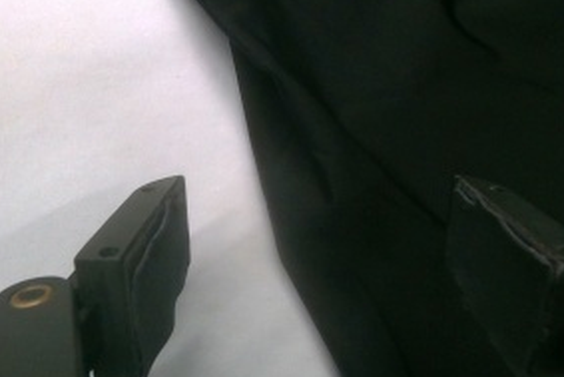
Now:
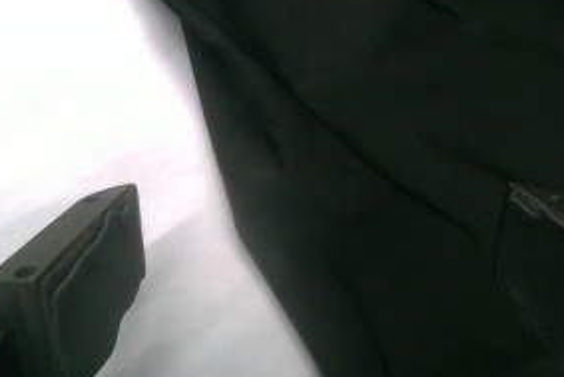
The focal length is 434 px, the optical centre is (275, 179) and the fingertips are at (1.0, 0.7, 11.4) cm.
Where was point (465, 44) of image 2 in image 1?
[501, 76]
